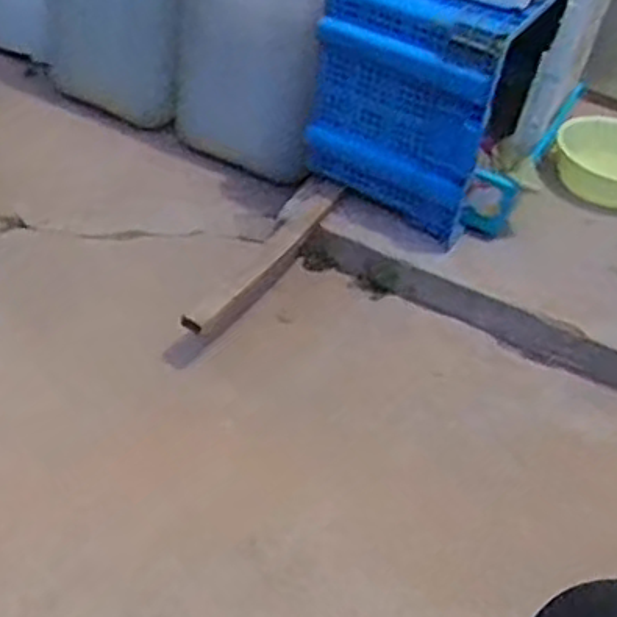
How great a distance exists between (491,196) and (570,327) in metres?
0.234

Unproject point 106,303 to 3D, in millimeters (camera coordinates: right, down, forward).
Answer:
(-303, -7, 1363)

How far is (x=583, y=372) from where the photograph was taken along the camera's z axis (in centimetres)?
135.7

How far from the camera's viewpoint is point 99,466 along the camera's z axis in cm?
112.0

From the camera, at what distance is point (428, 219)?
1424 millimetres

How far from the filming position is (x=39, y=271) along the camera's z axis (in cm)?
142.8

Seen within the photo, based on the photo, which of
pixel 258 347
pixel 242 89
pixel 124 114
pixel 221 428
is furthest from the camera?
pixel 124 114

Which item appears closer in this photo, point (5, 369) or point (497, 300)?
point (5, 369)

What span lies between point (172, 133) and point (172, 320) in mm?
574

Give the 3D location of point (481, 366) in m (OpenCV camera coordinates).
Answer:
(0.260, 0.086, 1.358)

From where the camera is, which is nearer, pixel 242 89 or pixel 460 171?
pixel 460 171

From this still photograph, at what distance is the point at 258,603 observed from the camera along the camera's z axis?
102.1 cm

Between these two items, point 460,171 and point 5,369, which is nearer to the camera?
point 5,369

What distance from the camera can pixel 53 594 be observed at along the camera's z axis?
1016 mm

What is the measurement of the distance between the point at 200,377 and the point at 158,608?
33.0cm

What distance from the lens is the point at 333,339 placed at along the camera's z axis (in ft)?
4.479

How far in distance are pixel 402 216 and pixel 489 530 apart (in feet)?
1.683

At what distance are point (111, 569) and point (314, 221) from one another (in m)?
0.654

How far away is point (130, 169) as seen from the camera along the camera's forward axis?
1.617 metres

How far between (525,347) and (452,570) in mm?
393

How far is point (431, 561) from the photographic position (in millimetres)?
1151

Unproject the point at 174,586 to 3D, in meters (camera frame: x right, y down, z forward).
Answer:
(-0.153, 0.316, 1.034)

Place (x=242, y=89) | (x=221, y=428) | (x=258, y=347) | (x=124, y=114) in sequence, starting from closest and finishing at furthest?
1. (x=221, y=428)
2. (x=258, y=347)
3. (x=242, y=89)
4. (x=124, y=114)
